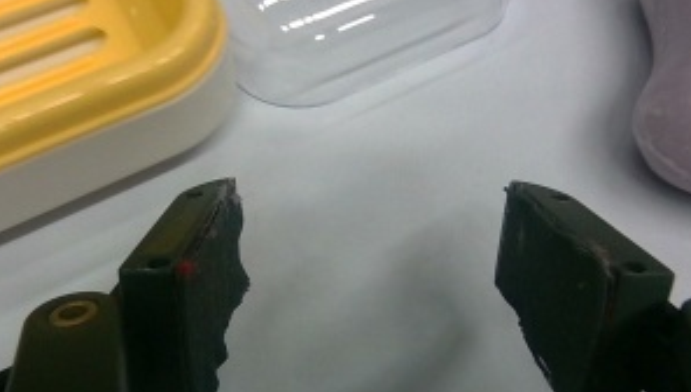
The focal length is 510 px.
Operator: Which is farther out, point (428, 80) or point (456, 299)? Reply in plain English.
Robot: Point (428, 80) is deeper.
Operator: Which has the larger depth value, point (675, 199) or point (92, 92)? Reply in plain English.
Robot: Probably point (675, 199).
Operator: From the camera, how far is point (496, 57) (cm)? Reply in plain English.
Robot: It's roughly 15.6 cm from the lens.
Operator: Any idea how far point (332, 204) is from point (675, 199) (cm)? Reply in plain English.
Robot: Best guess: 8.9 cm.
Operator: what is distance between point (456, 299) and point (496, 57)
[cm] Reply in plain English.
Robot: About 7.9 cm, straight-line.
